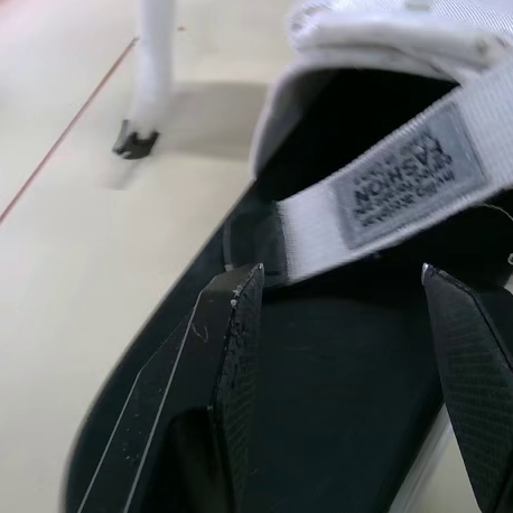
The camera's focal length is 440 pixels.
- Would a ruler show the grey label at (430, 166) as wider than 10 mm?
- yep
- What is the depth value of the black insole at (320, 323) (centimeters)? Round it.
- Approximately 10 cm.
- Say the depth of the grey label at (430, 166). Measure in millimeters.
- About 98 mm from the camera.
